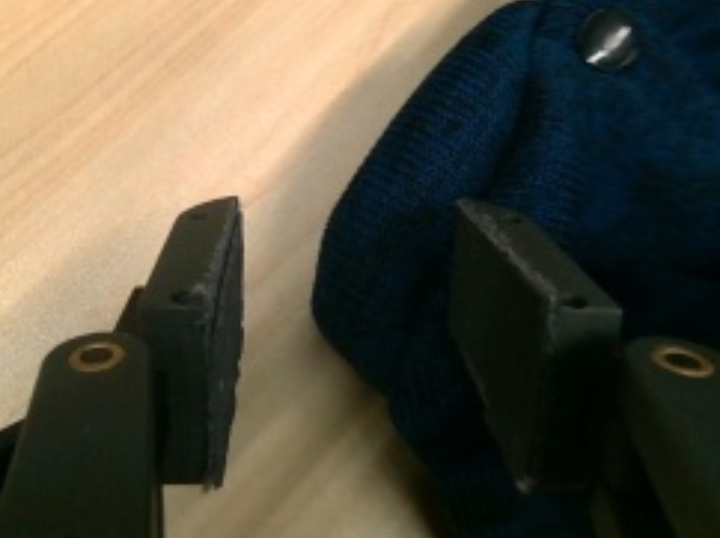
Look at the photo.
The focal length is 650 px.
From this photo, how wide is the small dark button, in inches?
0.4
